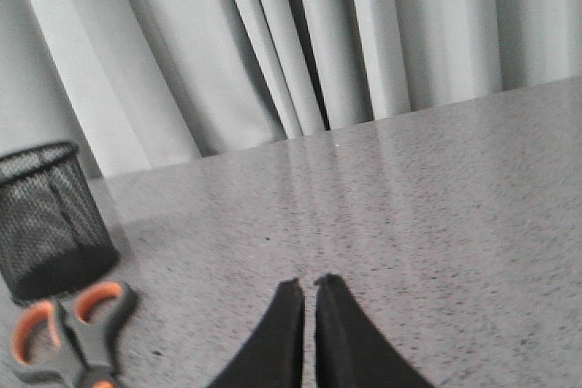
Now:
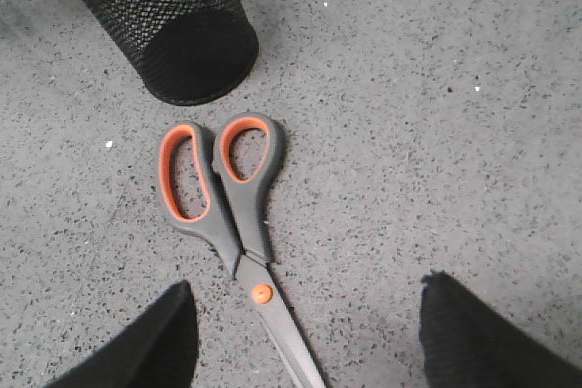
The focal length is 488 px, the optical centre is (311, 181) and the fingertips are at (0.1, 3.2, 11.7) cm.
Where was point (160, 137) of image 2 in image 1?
[18, 317]
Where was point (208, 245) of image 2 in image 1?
[53, 383]
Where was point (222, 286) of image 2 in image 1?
out of view
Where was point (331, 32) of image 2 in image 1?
[179, 236]
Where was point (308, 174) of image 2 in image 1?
[155, 311]
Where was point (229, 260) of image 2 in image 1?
[72, 378]
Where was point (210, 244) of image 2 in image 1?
[54, 375]
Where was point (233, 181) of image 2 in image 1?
[83, 324]
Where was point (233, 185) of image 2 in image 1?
[82, 327]
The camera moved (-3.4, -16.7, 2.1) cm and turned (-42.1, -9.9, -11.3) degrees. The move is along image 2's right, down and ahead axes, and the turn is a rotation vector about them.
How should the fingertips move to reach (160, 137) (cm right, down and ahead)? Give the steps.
In image 1: (18, 317)
Lens distortion: small
Without the rotation = (18, 317) rotated by (42.1, 9.9, 11.3) degrees = (115, -114)
Shift in y = -114 - 137 = -251 px
Pixels from centre = -114 - 181 = -295 px
Depth = (focal length * move down - pixels from centre * move ahead) / shift = (488 * (-16.7) - (-295) * 2.1) / (-251) = (-8149.6 - (-619.5)) / (-251) = -7530.1 / (-251) = 30.0 cm
Right of the camera = (x - centre x) * depth / focal length = (160 - 311) * 30.0 / 488 = -9.3 cm
Down from the camera = (y - centre y) * depth / focal length = (137 - 181) * 30.0 / 488 = -2.7 cm
From the fingertips = (right, down, depth) - fingertips = (-9.3, -2.7, 30.0) - (0.1, 3.2, 11.7) = (-9.4, -5.9, 18.3) cm
Between the fingers? no
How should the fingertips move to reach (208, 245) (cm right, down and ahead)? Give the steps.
In image 1: (53, 383)
Lens distortion: small
Without the rotation = (53, 383) rotated by (42.1, 9.9, 11.3) degrees = (156, -37)
Shift in y = -37 - 245 = -282 px
Pixels from centre = -37 - 181 = -218 px
Depth = (focal length * move down - pixels from centre * move ahead) / shift = (488 * (-16.7) - (-218) * 2.1) / (-282) = (-8149.6 - (-457.8)) / (-282) = -7691.8 / (-282) = 27.3 cm
Right of the camera = (x - centre x) * depth / focal length = (208 - 311) * 27.3 / 488 = -5.8 cm
Down from the camera = (y - centre y) * depth / focal length = (245 - 181) * 27.3 / 488 = 3.6 cm
From the fingertips = (right, down, depth) - fingertips = (-5.8, 3.6, 27.3) - (0.1, 3.2, 11.7) = (-5.9, 0.4, 15.6) cm
Between the fingers? no
